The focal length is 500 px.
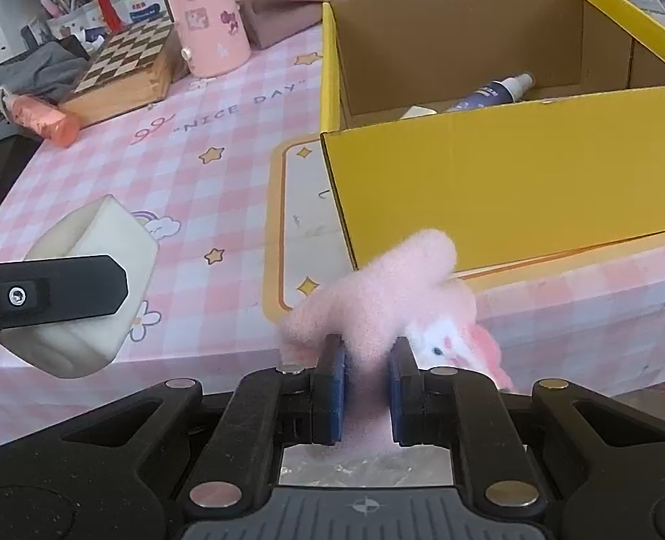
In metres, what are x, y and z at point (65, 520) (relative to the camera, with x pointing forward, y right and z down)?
(0.050, -0.033, 0.031)

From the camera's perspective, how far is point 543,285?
0.944ft

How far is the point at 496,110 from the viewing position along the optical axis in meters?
0.221

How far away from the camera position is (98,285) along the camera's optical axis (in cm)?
14.5

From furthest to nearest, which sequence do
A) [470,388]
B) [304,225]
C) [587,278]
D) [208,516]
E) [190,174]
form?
[190,174] → [304,225] → [587,278] → [470,388] → [208,516]

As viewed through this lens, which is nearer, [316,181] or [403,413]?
[403,413]

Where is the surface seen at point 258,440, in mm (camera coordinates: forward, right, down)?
(71, -11, 25)

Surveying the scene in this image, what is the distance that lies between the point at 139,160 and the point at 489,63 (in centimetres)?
36.0

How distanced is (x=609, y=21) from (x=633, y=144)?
0.554 feet

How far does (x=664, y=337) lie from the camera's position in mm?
304

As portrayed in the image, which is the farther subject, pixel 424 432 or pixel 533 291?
pixel 533 291

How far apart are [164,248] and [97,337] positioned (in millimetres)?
249

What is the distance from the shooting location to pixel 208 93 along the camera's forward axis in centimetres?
56.3

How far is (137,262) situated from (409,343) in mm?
91

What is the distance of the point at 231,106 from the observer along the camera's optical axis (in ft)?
1.724

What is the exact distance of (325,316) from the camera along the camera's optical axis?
14.2 centimetres

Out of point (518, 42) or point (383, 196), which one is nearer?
point (383, 196)

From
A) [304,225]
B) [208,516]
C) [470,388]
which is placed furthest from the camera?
[304,225]

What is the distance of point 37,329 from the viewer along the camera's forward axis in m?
0.138

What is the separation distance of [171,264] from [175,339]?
0.072 metres

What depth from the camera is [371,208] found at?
0.267 m

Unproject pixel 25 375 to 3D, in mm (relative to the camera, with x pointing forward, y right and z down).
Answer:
(336, -240, 86)

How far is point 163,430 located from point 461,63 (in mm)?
424
